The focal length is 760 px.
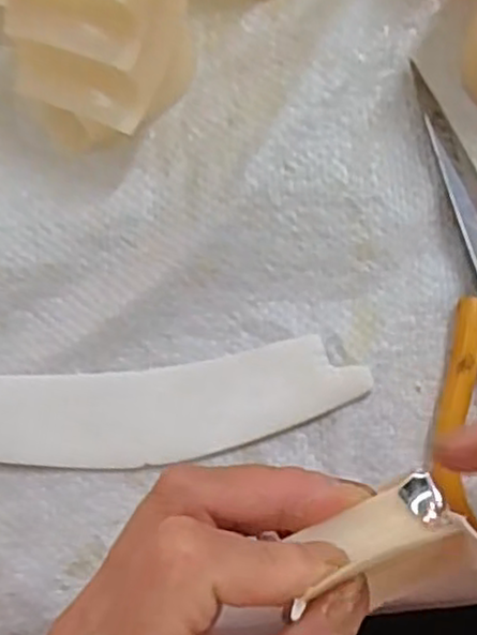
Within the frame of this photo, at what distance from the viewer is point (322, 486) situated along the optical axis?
0.179 meters

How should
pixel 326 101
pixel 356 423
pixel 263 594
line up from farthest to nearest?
1. pixel 326 101
2. pixel 356 423
3. pixel 263 594

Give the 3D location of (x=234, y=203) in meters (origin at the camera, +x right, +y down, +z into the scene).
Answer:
(0.000, -0.039, 0.287)

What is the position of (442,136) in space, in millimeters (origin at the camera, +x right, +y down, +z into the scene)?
(74, -64, 286)

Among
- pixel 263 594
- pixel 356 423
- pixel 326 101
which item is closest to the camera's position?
pixel 263 594

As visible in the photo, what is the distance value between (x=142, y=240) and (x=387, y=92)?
0.105 metres

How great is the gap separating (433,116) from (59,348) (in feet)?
0.517

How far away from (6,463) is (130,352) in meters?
0.059

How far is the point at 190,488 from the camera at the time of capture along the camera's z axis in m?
0.174

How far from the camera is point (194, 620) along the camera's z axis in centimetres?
14.9

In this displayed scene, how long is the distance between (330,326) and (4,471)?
5.03 inches

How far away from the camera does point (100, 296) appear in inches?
11.57

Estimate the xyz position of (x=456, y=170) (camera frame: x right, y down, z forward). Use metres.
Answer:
(0.078, -0.052, 0.281)

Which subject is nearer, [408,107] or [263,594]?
[263,594]

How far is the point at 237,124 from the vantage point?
0.302 meters

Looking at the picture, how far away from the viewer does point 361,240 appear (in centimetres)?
28.5

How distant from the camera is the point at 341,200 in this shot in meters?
0.288

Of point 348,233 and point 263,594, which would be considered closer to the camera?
point 263,594

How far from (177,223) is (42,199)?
0.049m

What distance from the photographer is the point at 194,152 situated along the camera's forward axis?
0.988 ft

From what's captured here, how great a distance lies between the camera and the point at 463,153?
28.5 centimetres

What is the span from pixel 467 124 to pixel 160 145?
4.44 inches

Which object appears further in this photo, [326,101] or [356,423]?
[326,101]
